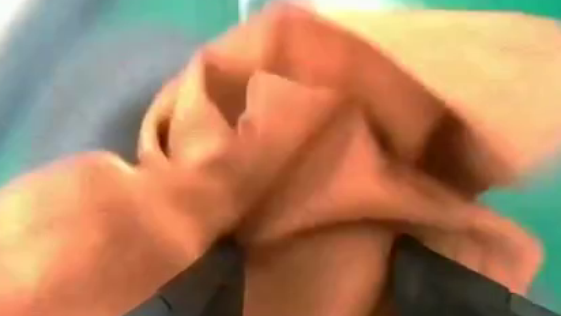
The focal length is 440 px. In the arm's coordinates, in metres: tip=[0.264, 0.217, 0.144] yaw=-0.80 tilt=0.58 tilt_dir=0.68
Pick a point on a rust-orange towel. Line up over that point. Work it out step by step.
Rust-orange towel: pixel (339, 123)
Going straight down, the gripper lands at: (316, 259)
Gap right in the picture ≈ 0.002 m
Gap up in the picture ≈ 0.028 m
Picture right, in the arm's axes = (cos(yaw), sin(yaw)) = (cos(-0.80), sin(-0.80)) = (0.697, -0.717)
Picture up, in the arm's axes = (-sin(yaw), cos(yaw)) = (0.717, 0.697)
Move = gap right × picture right + gap up × picture up = 0.002 × (0.697, -0.717) + 0.028 × (0.717, 0.697) = (0.021, 0.018) m
Goal = tip + move = (0.264, 0.217) + (0.021, 0.018) = (0.285, 0.235) m
Length of the move = √(0.021² + 0.018²) = 0.028 m
Lined up before moving (within 0.02 m)? 0.028 ≥ 0.02, so no
